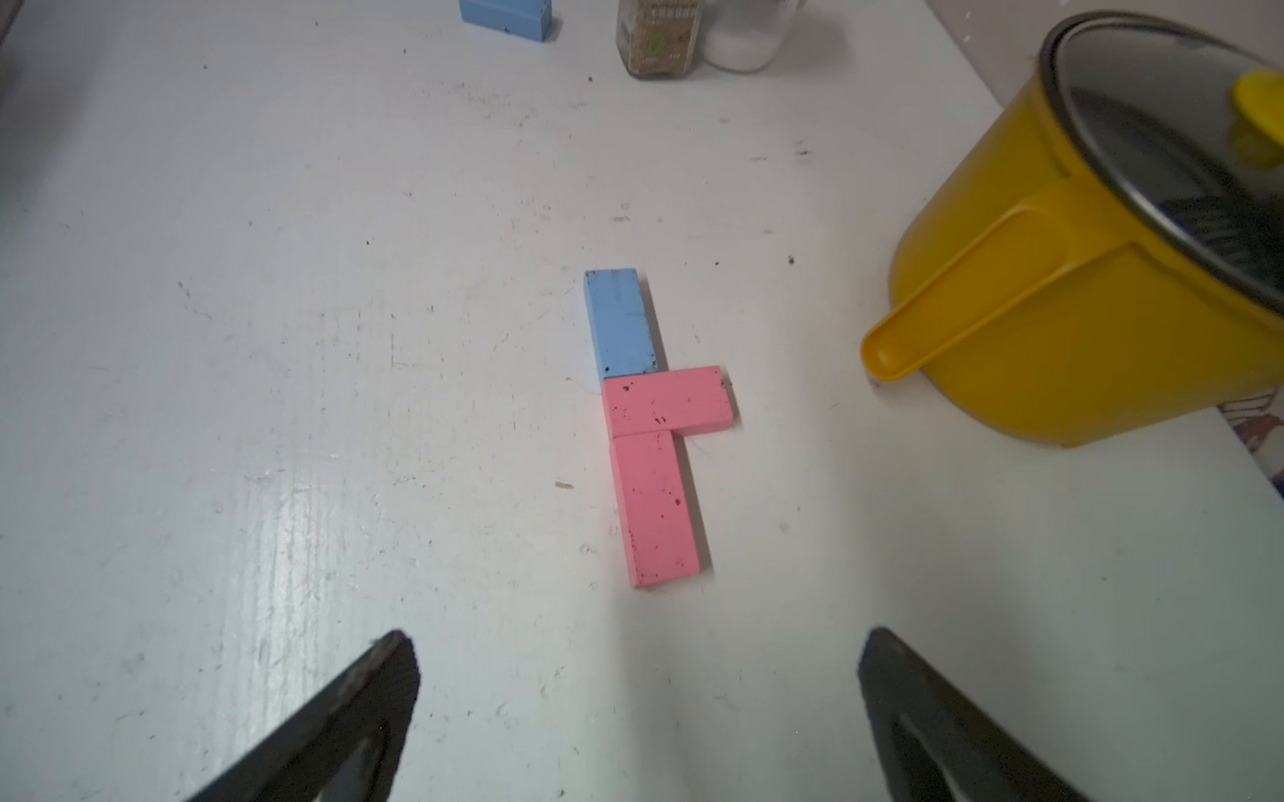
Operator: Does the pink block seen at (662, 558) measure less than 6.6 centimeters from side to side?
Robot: Yes
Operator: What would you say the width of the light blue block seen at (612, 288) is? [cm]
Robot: 3.0
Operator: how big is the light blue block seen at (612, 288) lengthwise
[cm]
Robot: 5.7
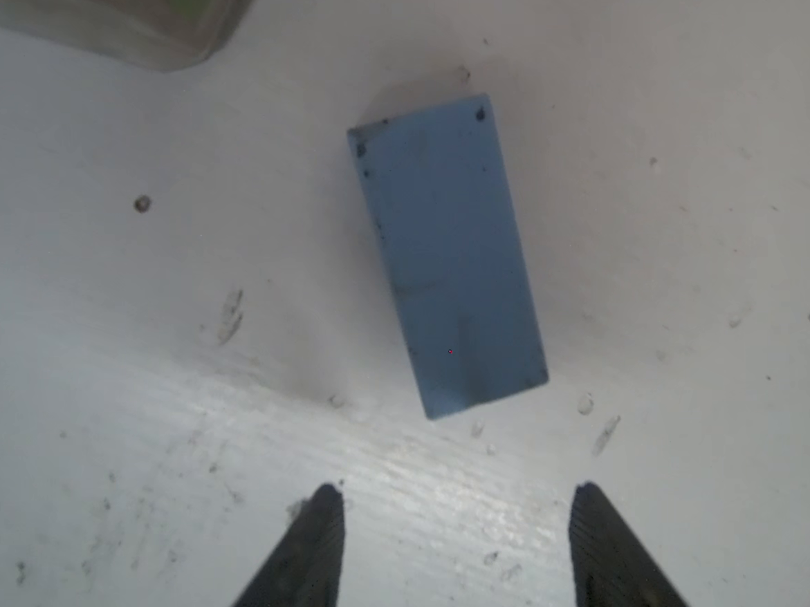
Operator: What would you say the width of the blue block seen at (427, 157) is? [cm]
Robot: 2.8
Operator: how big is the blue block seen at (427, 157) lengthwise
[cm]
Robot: 5.9
